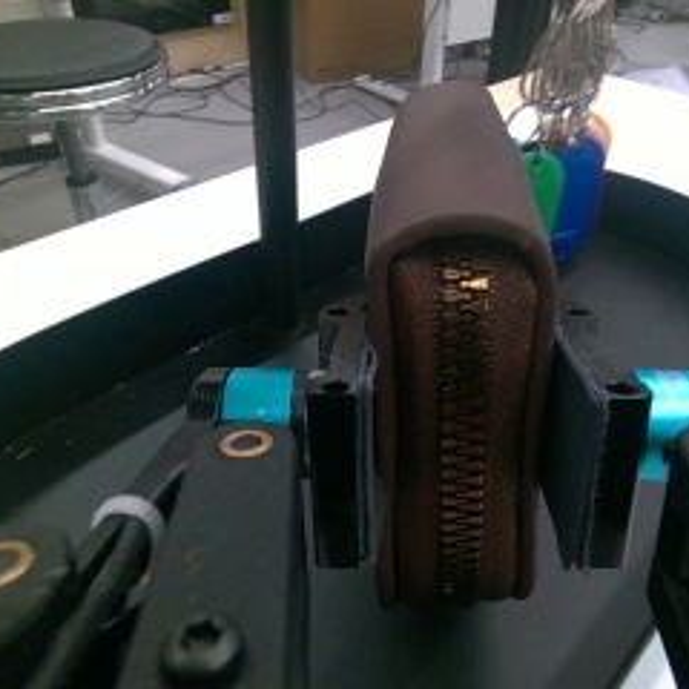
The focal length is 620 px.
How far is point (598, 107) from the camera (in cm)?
41.5
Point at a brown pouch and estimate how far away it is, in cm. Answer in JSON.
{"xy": [460, 268], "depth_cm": 8.3}
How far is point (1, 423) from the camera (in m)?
0.159
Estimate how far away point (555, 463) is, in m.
0.091
